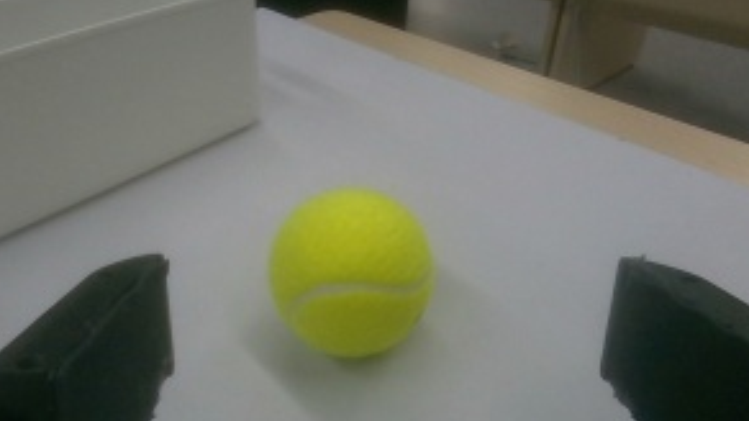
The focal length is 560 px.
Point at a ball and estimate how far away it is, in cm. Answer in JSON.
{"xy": [352, 273], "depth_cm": 19.9}
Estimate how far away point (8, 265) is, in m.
0.288
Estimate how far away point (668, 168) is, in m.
0.343
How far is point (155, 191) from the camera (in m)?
0.335
